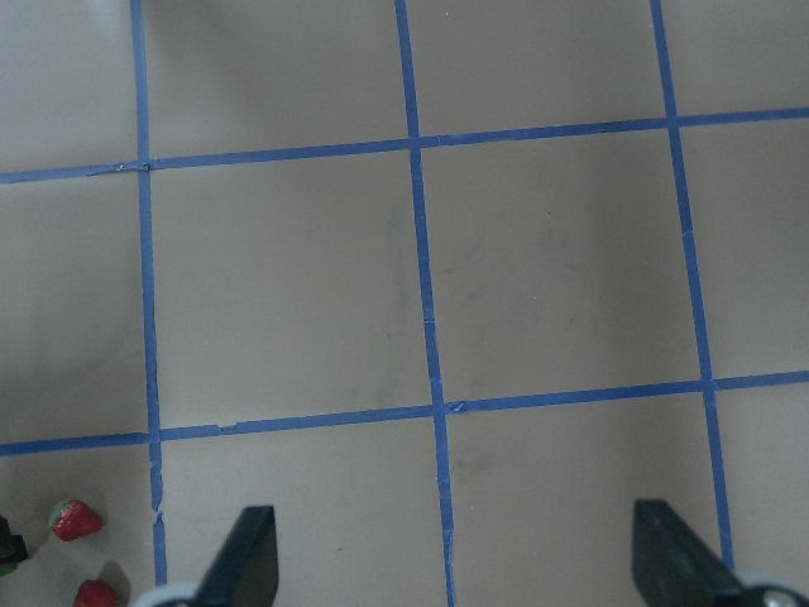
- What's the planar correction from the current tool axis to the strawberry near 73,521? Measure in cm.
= left by 28.4 / down by 14.9
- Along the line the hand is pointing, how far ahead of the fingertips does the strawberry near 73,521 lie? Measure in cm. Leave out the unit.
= 29.6
